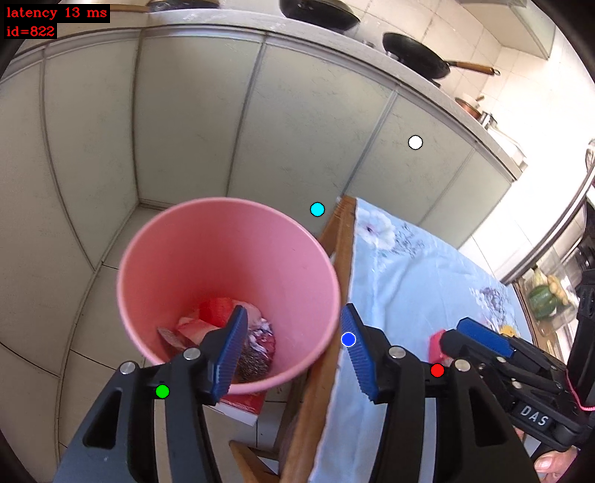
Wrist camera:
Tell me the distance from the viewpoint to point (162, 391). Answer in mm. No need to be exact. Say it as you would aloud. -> sixty-one millimetres
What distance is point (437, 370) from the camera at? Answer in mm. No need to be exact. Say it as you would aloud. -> sixty-eight millimetres
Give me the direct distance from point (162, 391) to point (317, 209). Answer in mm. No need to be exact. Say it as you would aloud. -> eight hundred twenty-one millimetres
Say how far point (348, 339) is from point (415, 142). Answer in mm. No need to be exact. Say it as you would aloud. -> seven hundred fifty-six millimetres
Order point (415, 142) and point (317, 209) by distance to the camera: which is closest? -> point (415, 142)
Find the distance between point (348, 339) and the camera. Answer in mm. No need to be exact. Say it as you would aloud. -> one hundred five millimetres
